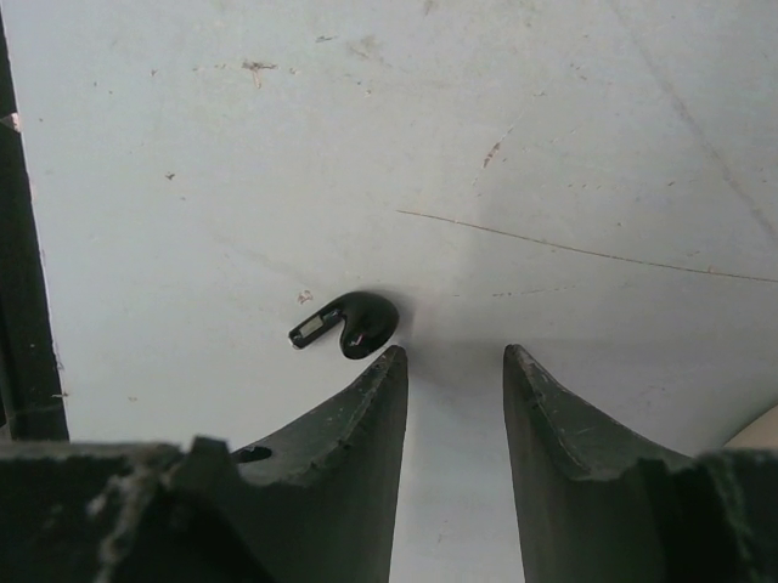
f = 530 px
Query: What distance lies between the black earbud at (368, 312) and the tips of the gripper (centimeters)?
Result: 2.7 cm
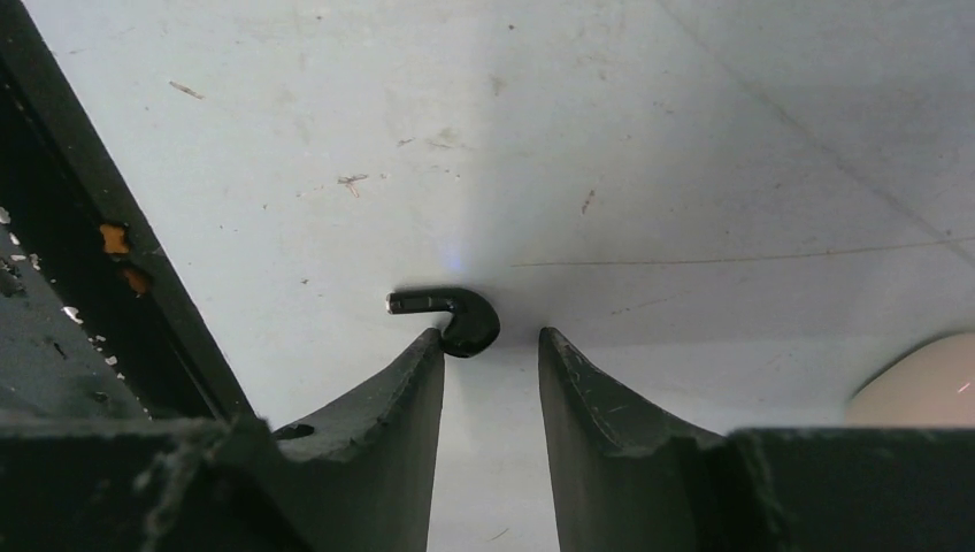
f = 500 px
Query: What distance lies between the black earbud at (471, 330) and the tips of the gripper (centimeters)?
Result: 0.7 cm
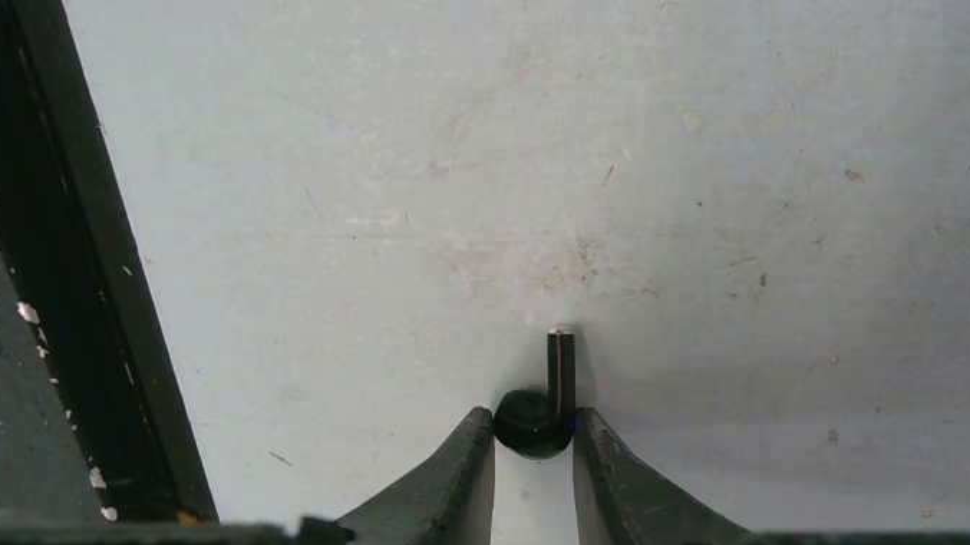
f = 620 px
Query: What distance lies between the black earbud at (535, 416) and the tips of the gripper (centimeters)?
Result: 0.3 cm
